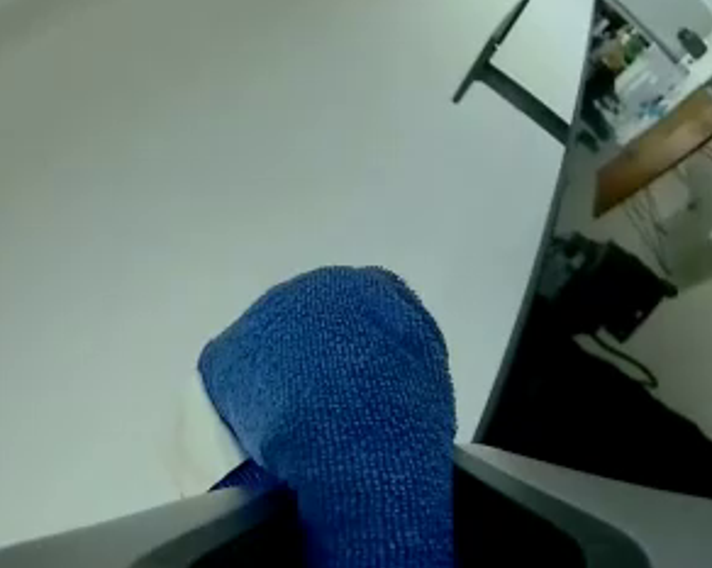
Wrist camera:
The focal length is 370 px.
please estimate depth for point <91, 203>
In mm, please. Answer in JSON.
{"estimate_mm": 561}

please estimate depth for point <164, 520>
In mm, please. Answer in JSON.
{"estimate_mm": 62}

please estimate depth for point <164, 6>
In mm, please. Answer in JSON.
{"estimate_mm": 762}

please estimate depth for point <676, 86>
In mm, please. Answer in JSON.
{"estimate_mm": 1691}

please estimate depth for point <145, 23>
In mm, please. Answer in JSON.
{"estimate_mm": 727}

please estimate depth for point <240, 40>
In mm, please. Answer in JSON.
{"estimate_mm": 786}

